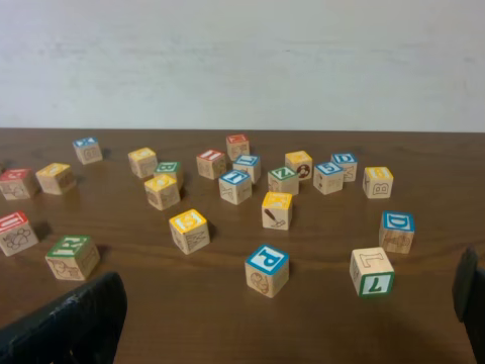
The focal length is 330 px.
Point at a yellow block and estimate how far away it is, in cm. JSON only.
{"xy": [190, 218], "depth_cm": 34.5}
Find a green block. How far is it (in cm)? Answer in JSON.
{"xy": [71, 244], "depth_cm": 31.3}
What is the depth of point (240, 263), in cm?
33.3
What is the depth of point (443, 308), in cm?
28.6
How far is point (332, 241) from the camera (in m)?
0.360
